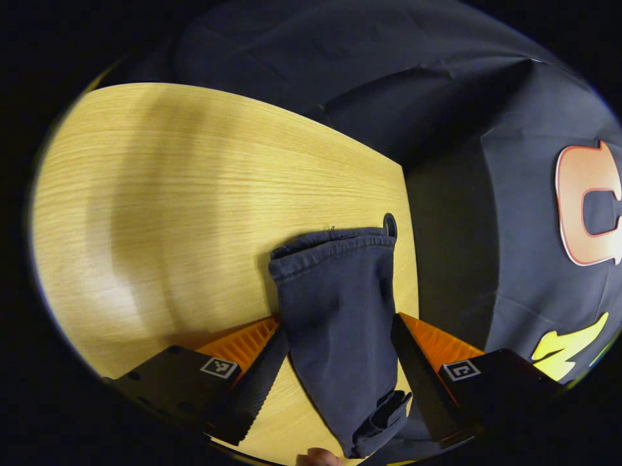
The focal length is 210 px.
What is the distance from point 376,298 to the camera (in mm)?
204

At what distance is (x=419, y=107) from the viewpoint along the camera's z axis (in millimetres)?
342

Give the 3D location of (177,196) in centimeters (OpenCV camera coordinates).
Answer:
(-7.3, -2.2, 9.3)

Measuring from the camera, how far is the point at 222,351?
0.270 ft

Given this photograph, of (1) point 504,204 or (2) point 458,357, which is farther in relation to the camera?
(1) point 504,204

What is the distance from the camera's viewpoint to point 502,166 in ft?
0.784

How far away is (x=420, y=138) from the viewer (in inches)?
14.36

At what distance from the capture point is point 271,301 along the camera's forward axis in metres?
0.134

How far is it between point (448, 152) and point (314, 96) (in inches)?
14.21

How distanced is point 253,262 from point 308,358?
0.095 meters

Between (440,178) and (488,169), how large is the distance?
0.105 m

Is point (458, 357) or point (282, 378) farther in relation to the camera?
point (282, 378)

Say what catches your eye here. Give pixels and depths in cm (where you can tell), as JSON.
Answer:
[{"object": "desk", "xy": [194, 195]}, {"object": "cuffs", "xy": [330, 246], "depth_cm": 16.4}, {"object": "dark jeans", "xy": [336, 310], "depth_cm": 15.9}]

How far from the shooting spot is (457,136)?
0.296m

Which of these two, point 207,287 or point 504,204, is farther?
point 504,204

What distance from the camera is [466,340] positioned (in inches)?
11.88

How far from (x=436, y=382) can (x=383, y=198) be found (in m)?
0.285

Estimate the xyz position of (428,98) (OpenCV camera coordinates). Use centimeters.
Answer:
(24.6, -35.6, 32.0)
